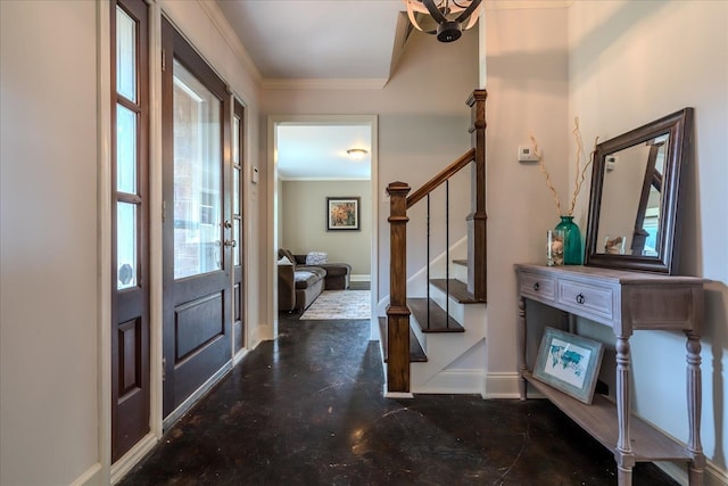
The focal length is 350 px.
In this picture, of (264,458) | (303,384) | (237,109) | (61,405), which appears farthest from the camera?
(237,109)

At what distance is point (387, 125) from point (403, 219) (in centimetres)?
148

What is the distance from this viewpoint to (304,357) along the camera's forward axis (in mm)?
2803

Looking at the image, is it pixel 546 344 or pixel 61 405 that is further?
pixel 546 344

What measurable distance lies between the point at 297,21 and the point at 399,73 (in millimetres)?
1171

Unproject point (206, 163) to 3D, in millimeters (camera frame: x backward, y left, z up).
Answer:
(-2312, 1046, 529)

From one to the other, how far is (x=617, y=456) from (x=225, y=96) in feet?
9.59

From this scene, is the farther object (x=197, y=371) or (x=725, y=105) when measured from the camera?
(x=197, y=371)

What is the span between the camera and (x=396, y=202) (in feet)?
6.88

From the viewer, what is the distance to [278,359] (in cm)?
278

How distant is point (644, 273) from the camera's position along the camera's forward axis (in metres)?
1.42

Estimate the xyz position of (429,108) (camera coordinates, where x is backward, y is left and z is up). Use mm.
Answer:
(-3207, -602, 1236)

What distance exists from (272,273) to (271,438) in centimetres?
179

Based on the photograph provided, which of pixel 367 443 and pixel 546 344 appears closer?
pixel 367 443

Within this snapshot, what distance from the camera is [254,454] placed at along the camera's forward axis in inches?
61.2

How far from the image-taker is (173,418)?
182 centimetres

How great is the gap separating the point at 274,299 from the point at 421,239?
1497 millimetres

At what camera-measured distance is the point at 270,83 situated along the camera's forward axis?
10.6 ft

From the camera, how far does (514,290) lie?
2.10 meters

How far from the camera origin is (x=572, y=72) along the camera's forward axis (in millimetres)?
2057

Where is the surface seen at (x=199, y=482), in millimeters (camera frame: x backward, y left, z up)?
(-1377, 650, -945)

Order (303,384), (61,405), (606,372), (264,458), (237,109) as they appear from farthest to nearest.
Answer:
(237,109), (303,384), (606,372), (264,458), (61,405)

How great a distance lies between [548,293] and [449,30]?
1.30 metres
